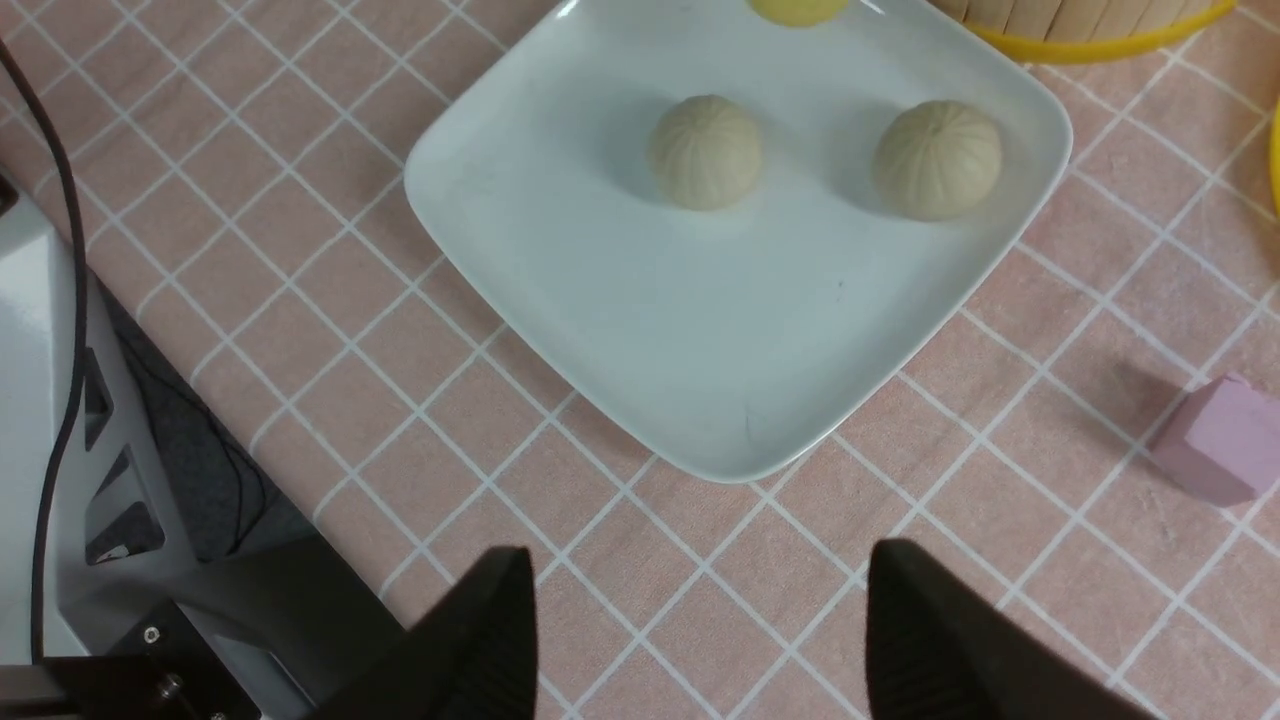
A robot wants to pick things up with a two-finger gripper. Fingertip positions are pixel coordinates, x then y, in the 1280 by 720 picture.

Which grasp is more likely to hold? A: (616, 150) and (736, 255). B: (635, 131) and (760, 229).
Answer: B

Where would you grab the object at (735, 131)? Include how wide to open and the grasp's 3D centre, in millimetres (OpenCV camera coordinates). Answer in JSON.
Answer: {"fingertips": [[628, 181], [785, 153]], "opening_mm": 74, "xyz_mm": [22, -98, 423]}

